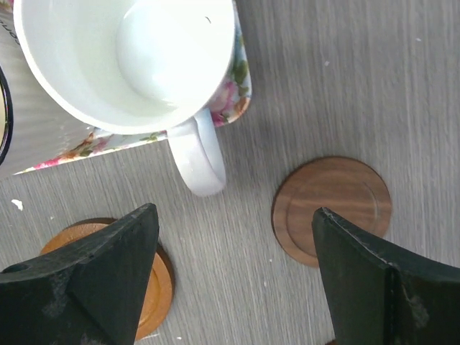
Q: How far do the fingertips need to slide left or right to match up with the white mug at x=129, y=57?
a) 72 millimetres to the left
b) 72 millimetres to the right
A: a
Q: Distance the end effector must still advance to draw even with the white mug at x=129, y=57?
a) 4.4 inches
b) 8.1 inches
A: a
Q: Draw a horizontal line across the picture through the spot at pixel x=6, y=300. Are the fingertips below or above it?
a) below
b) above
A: b
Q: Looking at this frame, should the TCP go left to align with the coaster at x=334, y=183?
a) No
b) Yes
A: a
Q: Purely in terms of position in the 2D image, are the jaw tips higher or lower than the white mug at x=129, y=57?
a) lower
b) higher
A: a
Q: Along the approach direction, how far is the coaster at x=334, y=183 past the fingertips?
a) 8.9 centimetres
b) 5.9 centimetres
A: b
